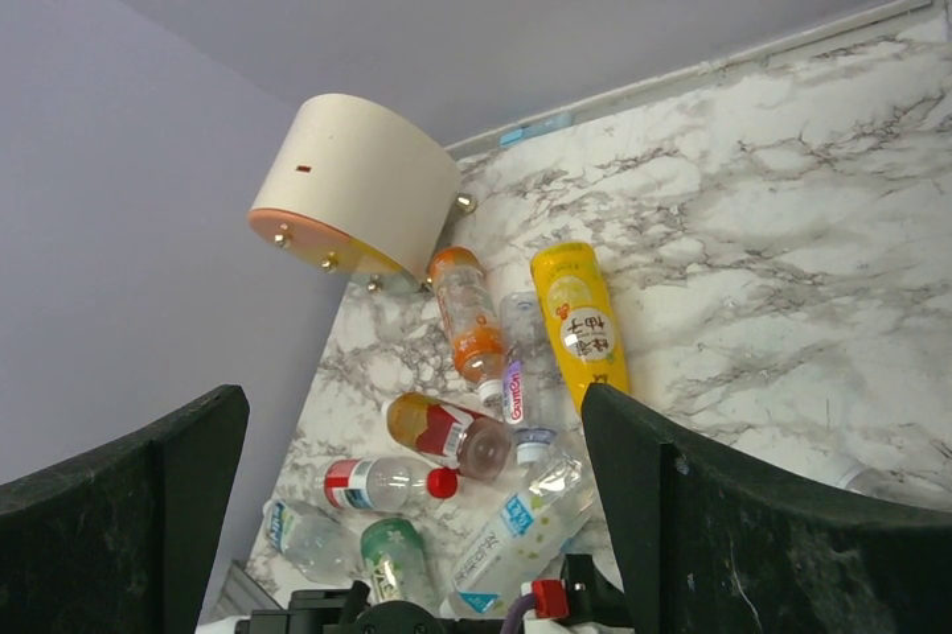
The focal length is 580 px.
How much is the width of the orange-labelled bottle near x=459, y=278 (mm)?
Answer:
58 mm or so.
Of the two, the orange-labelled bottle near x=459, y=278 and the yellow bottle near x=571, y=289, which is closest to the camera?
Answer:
The nearer one is the yellow bottle.
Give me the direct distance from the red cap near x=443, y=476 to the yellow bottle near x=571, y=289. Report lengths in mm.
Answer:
That's roughly 235 mm.
